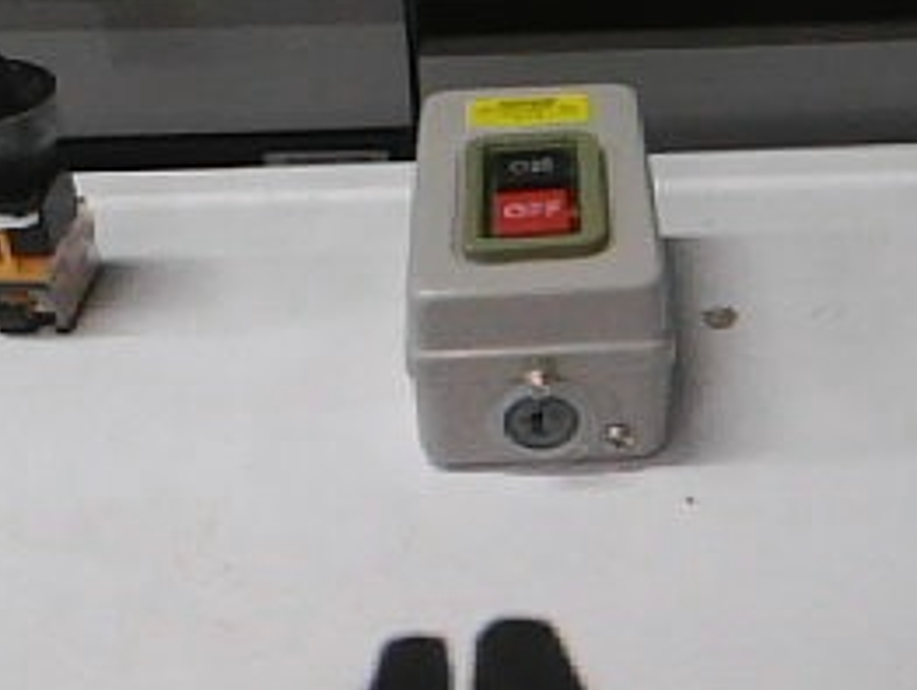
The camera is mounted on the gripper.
width across the grey control box - 5.6 cm
